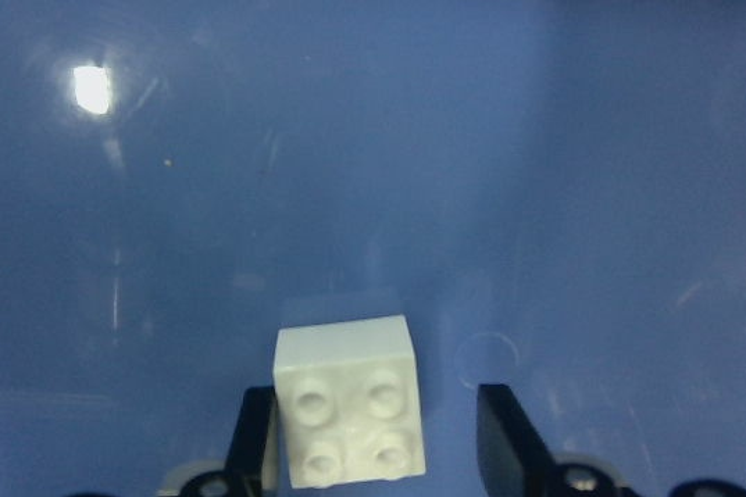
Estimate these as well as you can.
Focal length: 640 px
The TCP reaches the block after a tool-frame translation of 8 millimetres to the left, 17 millimetres up and 14 millimetres back.
